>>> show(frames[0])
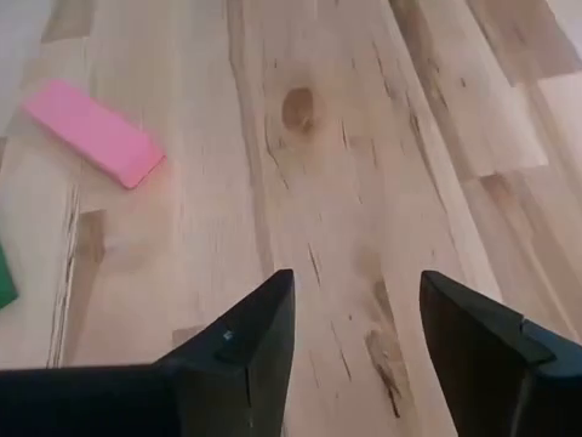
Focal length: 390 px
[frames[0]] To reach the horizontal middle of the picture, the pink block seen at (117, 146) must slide right.
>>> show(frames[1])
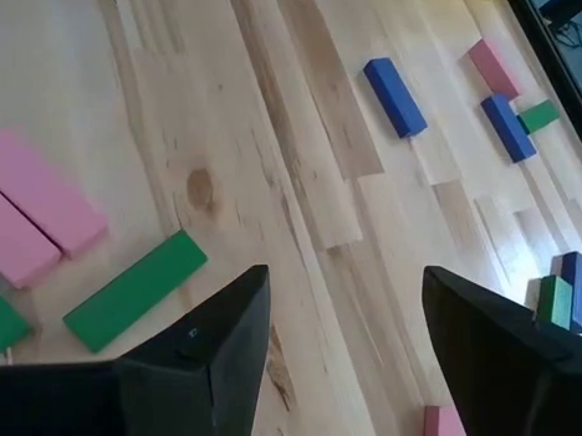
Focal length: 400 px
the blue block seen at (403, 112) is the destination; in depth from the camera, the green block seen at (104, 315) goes farther
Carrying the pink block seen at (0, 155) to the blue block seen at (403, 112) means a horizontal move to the right in the frame.
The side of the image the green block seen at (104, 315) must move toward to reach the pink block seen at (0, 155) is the left.
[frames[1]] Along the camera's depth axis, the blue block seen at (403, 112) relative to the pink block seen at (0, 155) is farther.
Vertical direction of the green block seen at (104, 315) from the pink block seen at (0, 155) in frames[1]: down
